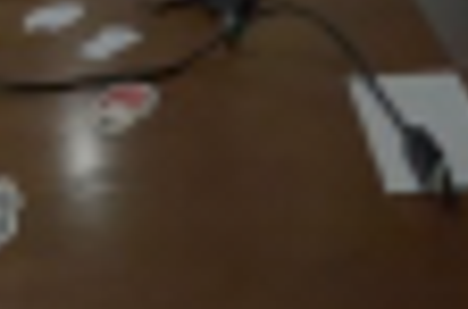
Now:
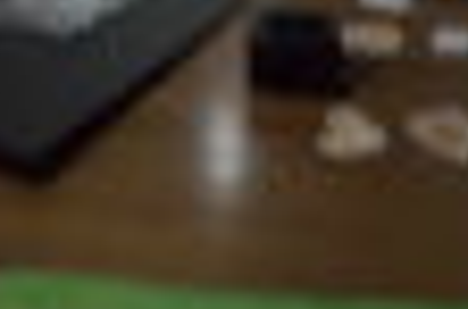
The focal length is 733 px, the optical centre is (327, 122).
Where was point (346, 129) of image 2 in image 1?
out of view
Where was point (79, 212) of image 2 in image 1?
out of view
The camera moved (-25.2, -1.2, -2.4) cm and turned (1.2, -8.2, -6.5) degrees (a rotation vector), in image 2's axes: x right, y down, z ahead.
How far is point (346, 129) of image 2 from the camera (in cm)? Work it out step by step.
Same point in image 1: out of view, so can't triangulate
Depth ≈ 37.1 cm
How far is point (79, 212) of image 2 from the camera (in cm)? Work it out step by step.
Same point in image 1: out of view, so can't triangulate
Depth ≈ 30.1 cm
